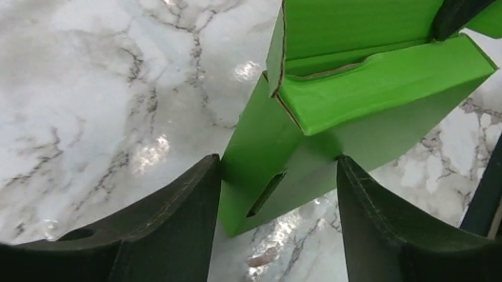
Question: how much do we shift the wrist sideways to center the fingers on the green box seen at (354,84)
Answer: That's 2.7 cm to the right.

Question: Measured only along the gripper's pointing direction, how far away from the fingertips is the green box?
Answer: The green box is 0.8 cm ahead.

